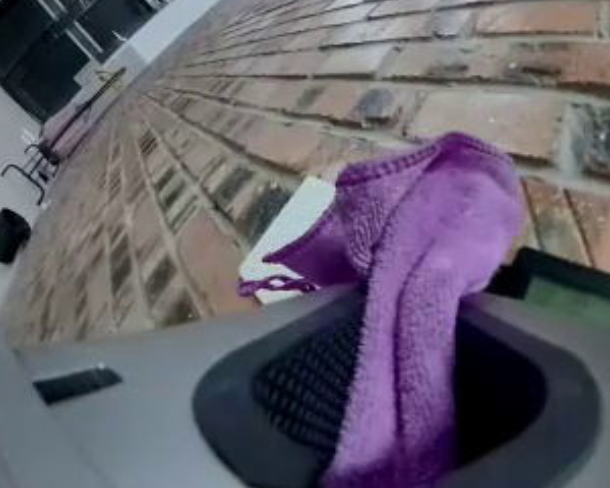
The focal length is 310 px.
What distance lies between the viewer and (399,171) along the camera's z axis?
9.4 centimetres

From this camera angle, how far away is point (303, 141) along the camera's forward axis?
0.916ft

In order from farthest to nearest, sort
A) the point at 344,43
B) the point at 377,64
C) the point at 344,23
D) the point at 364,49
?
the point at 344,23, the point at 344,43, the point at 364,49, the point at 377,64

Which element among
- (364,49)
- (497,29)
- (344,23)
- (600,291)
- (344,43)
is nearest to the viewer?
(600,291)

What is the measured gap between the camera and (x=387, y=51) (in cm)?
26.2

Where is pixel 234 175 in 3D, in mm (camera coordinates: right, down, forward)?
(-76, -69, 334)

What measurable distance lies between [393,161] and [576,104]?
0.429 ft

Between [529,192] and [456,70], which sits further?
[456,70]

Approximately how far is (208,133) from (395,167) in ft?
1.434

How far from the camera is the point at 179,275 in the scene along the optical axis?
12.28 inches

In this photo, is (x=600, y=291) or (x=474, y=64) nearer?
(x=600, y=291)

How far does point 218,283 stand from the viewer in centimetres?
26.3

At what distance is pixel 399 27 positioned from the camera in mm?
271

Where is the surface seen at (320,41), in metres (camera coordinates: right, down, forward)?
(0.008, -0.288, 0.386)

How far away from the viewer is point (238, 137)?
38.0cm

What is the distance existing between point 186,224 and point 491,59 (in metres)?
0.343

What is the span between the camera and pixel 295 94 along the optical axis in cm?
34.2

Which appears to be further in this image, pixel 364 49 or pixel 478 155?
pixel 364 49

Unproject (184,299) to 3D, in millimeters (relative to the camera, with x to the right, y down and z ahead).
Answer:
(-105, 51, 287)

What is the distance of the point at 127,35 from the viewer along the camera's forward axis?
12.927 feet

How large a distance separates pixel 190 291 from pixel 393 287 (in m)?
0.232

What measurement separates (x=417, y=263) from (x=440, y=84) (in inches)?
6.80

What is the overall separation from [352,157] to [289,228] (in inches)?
2.73
